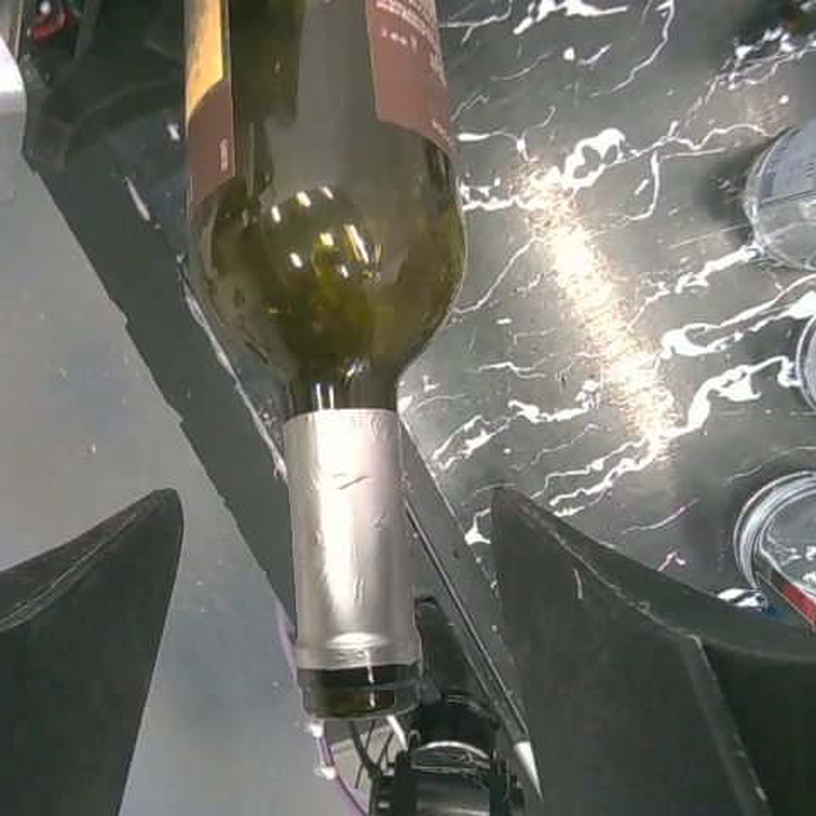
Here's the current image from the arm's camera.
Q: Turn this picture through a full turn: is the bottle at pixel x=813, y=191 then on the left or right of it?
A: Right
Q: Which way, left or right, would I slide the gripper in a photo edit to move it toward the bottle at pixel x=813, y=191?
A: Right
